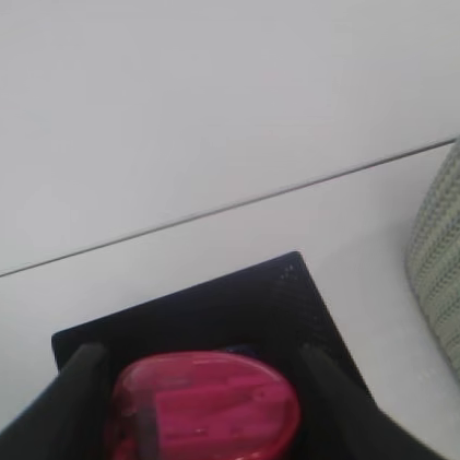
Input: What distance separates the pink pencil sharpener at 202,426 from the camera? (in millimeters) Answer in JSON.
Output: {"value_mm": 94}
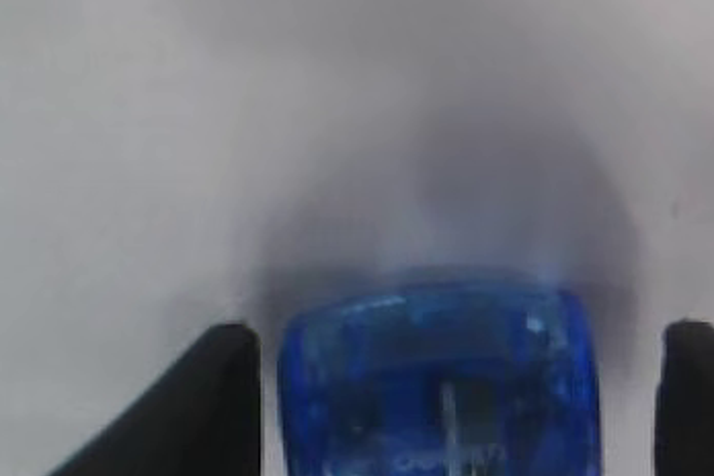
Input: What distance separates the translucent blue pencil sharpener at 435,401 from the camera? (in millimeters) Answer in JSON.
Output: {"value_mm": 109}
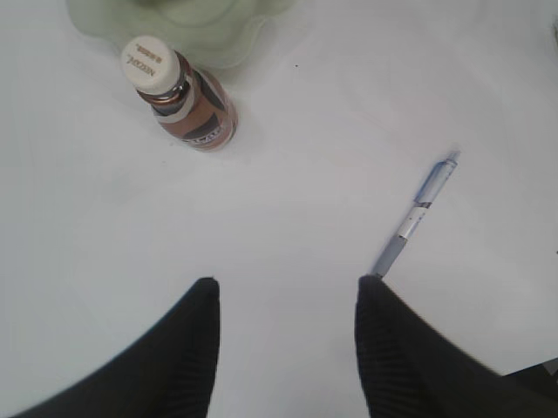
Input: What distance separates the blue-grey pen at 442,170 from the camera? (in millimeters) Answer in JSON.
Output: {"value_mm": 392}
